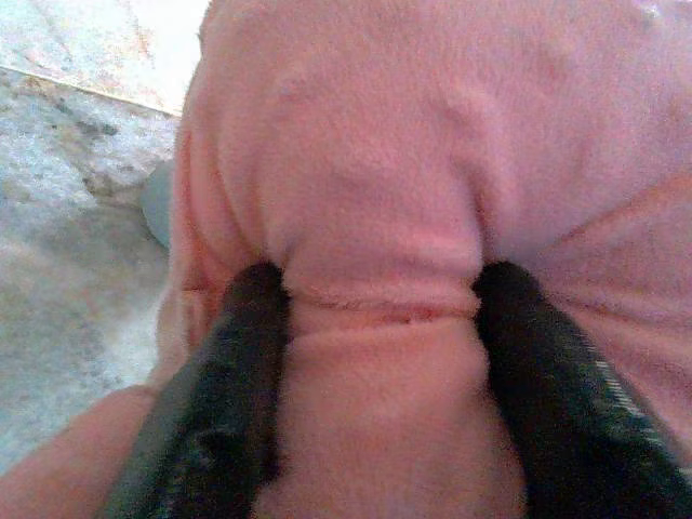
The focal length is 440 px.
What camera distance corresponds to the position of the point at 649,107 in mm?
75

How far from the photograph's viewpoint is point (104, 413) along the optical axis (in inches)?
3.05

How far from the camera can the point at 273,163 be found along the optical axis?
0.252 ft

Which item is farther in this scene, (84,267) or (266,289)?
(84,267)

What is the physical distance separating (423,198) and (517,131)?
2.0 cm

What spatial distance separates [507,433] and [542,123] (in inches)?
2.02

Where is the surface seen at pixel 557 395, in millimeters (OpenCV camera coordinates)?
(29, 19, 62)

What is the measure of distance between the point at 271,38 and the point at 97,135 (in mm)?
602

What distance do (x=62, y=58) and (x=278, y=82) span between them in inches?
26.94

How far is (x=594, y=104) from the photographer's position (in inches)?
2.88

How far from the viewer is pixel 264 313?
76 millimetres

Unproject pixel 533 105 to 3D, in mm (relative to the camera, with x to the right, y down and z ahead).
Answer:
(30, -26, 72)

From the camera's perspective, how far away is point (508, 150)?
0.072 metres

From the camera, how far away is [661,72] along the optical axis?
7.5cm

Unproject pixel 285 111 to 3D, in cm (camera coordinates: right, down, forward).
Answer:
(-1.1, -2.6, 7.3)

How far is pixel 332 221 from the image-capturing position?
0.237 feet

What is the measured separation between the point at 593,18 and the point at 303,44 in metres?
0.048

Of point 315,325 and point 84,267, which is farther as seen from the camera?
point 84,267

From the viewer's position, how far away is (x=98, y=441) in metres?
0.072

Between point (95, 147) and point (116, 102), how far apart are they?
0.240ft
